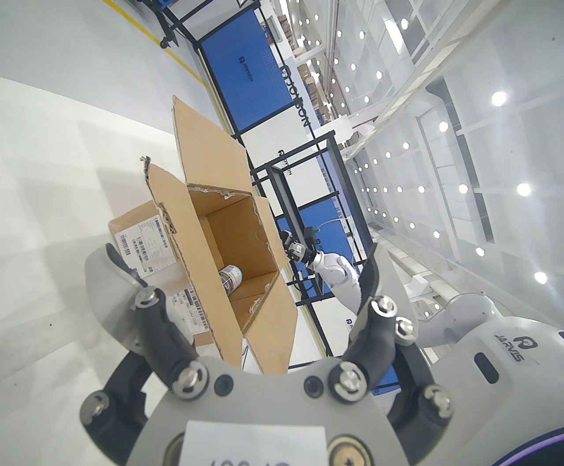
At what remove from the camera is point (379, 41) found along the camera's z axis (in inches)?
154.18

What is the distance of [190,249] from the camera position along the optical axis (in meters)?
0.196

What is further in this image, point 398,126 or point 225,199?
point 398,126

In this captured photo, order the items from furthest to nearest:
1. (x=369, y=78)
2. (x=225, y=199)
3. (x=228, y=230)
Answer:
(x=369, y=78) > (x=228, y=230) > (x=225, y=199)

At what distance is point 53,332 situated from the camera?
0.718 feet

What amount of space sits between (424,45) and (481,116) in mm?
1605

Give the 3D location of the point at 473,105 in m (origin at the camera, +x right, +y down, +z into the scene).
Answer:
(3.689, -2.380, 3.485)

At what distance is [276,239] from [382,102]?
550.1 centimetres

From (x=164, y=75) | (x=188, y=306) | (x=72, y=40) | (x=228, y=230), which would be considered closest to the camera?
(x=188, y=306)

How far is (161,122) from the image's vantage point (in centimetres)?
172.4

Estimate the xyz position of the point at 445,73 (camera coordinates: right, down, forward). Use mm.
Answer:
(3354, -3116, 3677)

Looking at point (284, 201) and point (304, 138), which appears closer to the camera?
point (284, 201)

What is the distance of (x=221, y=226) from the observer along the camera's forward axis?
616mm

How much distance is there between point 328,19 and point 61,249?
20.059 ft

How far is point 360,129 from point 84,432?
6277 millimetres

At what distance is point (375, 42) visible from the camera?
13.167 feet

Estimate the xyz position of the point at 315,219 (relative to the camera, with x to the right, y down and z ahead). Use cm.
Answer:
(71.0, -27.4, 325.0)

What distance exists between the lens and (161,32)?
2189 mm

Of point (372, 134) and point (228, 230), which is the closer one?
point (228, 230)

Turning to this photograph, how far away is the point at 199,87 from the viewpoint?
2.727m

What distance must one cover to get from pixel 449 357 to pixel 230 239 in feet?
1.933

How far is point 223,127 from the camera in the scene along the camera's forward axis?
3065mm

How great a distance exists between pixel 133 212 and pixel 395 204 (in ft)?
22.739
